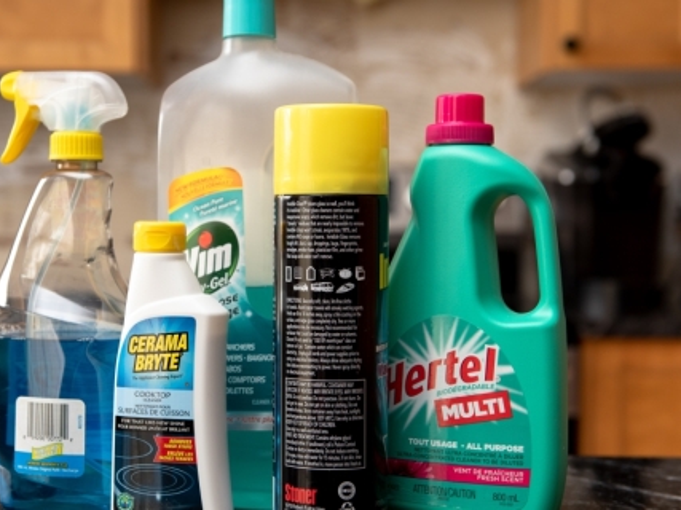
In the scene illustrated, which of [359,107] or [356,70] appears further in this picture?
[356,70]

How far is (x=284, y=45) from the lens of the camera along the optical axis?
247cm

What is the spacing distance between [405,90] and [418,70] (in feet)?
0.19

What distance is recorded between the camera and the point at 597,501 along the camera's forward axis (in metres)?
0.67

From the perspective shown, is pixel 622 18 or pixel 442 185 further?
pixel 622 18

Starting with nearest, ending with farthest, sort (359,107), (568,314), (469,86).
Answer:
(359,107)
(568,314)
(469,86)

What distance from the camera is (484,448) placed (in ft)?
1.93

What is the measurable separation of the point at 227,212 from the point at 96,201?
0.27 ft

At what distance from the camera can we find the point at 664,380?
1.99 m

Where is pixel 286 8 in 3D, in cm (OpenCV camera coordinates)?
(-13, -61, 248)

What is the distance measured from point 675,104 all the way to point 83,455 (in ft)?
7.32

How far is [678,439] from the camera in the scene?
1991 millimetres

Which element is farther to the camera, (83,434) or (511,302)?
(511,302)

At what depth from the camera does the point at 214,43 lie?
2.47m

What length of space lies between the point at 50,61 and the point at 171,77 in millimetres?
400

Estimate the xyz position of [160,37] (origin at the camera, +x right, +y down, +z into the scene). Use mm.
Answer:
(-447, -540, 2467)

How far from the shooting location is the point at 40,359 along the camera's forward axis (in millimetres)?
596

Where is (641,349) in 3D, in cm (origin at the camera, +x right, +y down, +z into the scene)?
(59, 18, 199)

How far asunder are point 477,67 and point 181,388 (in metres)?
2.08

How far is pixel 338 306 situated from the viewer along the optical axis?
0.55 meters

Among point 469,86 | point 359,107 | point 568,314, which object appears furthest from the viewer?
point 469,86

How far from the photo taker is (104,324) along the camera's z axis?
60 cm

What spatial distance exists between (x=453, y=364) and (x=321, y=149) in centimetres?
15
